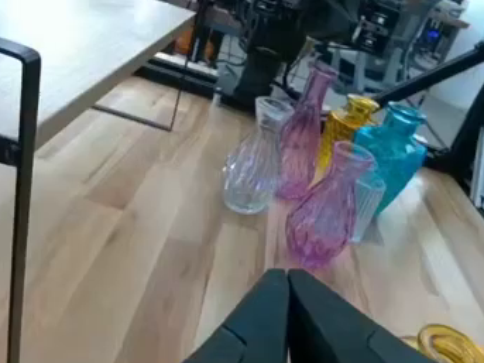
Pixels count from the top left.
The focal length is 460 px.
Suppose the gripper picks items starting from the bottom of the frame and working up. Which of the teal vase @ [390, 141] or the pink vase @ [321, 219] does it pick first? The pink vase.
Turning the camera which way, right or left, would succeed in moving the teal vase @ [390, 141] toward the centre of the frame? Right.
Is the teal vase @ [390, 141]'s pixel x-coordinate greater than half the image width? Yes.
